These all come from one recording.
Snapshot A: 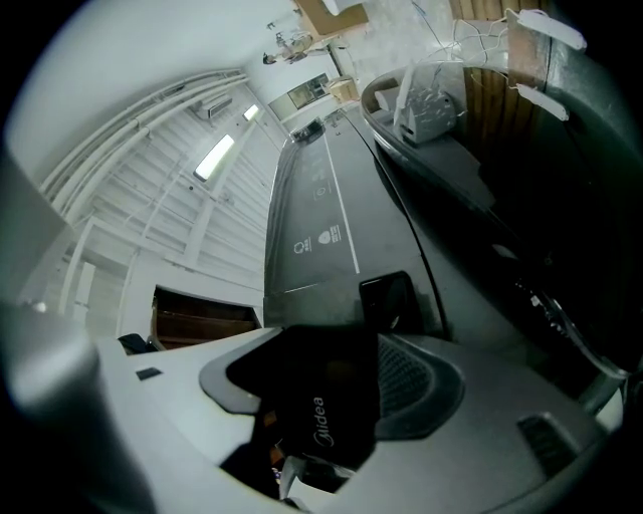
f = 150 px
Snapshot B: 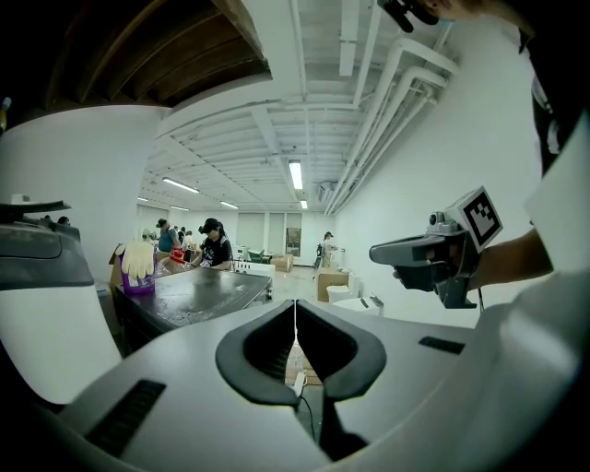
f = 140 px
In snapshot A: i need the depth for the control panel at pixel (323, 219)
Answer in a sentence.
It's about 4.6 inches away.
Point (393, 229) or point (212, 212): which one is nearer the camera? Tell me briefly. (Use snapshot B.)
Should be point (393, 229).
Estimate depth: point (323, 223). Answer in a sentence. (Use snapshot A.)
It's roughly 4.5 inches from the lens.
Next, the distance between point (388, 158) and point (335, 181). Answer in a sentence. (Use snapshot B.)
The distance is about 72.5 inches.
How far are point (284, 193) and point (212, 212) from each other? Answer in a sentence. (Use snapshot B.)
I get 118.4 inches.
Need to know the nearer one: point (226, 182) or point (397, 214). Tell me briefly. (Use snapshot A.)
point (397, 214)
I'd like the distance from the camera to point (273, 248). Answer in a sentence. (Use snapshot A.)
It's roughly 4.9 inches from the lens.
